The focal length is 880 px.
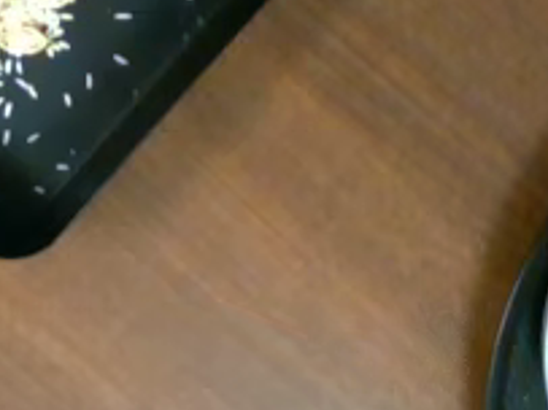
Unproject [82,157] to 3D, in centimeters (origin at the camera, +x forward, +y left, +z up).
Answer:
(37.8, 8.4, 2.1)

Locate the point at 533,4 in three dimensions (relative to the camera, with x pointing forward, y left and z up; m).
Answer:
(0.394, -0.111, 0.088)

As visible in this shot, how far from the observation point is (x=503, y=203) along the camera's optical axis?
412 mm

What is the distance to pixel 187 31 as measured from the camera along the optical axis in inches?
14.66

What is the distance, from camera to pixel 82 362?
15.78 inches

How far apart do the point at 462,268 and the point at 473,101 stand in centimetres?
7.5

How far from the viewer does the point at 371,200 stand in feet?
1.322

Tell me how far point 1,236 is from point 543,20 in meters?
0.255

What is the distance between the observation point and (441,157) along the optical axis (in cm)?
40.3

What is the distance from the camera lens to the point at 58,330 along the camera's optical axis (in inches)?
15.59

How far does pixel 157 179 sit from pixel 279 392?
11.3 cm

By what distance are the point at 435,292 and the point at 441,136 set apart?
7.1 cm

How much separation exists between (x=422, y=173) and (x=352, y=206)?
0.034 metres

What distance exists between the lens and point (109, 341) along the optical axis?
1.314ft

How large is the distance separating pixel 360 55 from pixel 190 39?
0.075 meters

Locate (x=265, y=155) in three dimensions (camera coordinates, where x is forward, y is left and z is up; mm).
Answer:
(392, 5, 22)

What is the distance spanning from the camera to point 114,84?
1.224 ft

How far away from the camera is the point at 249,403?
0.416 meters
